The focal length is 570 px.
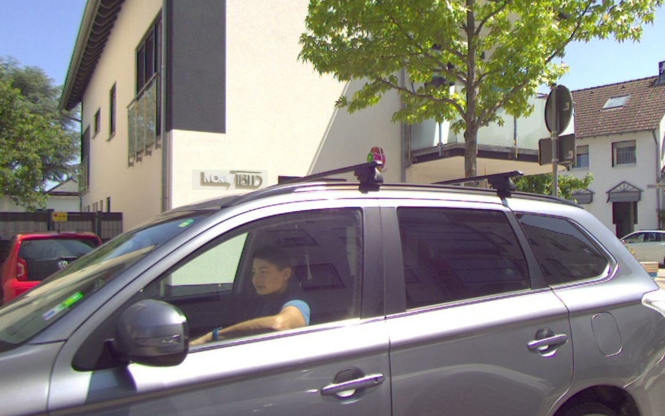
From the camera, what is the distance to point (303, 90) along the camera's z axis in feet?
35.1

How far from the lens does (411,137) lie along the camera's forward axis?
37.6 feet

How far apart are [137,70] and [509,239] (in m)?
10.9

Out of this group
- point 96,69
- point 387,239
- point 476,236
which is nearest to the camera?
point 387,239

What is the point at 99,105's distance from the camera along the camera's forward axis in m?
17.7

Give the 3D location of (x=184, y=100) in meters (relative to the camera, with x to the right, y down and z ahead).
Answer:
(-2.46, -1.71, 9.65)

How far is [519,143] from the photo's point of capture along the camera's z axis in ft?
36.7

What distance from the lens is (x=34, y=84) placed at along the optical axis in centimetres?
5086

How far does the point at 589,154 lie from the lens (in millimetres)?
29528

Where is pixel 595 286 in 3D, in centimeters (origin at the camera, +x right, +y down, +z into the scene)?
(130, 37, 278)

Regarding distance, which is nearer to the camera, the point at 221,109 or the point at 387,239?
the point at 387,239

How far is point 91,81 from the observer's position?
20025mm

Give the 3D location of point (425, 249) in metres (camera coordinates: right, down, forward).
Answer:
(0.41, 0.17, 2.49)

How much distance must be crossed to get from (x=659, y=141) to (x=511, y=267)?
27.7 meters

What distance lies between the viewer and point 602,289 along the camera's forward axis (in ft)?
9.35

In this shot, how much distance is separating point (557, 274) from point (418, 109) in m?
5.10

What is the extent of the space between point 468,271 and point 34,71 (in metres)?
53.5

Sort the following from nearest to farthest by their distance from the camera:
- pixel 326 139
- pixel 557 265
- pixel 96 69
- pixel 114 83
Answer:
1. pixel 557 265
2. pixel 326 139
3. pixel 114 83
4. pixel 96 69

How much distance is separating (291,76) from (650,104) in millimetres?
24496

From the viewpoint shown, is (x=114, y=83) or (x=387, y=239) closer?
(x=387, y=239)

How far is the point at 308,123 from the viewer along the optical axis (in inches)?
424

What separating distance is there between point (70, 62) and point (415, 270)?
19.4 m

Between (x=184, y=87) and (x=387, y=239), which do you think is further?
(x=184, y=87)
